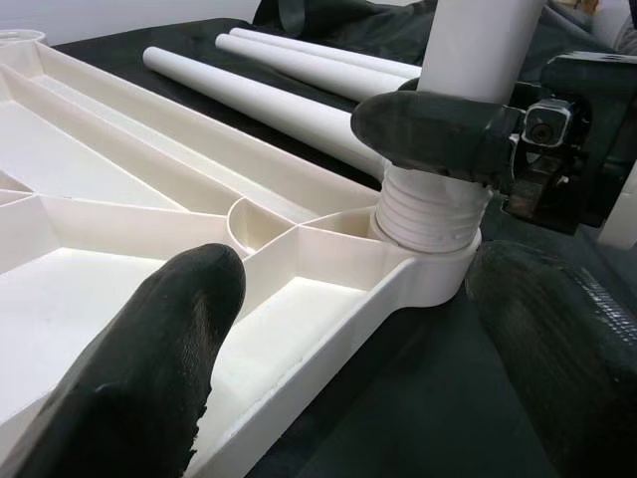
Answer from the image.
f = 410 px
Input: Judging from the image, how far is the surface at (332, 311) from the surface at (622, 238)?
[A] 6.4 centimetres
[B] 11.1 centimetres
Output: [B] 11.1 centimetres
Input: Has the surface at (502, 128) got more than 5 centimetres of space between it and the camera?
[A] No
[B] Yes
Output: [B] Yes
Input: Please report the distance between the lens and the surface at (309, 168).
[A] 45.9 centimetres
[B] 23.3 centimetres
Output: [B] 23.3 centimetres
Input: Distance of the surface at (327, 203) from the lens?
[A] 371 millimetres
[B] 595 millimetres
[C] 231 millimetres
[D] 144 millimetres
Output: [C] 231 millimetres
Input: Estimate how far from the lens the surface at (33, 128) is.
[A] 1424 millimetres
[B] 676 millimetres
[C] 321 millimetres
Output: [C] 321 millimetres
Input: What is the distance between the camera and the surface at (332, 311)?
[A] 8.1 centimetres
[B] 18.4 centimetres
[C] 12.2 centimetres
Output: [B] 18.4 centimetres
